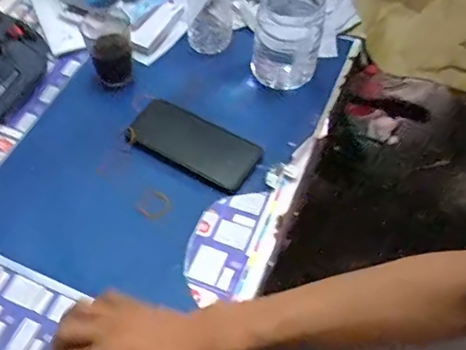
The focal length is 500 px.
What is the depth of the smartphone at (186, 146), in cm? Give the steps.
Edge pixels: (136, 116), (250, 174)
Physical size across the line of sight: about 16.2 cm
Apparent size = sqrt((250 - 136)^2 + (174 - 116)^2) = 128 px
Depth = focal length * physical size / apparent size = 500 * 16.2 / 128 = 63.3 cm
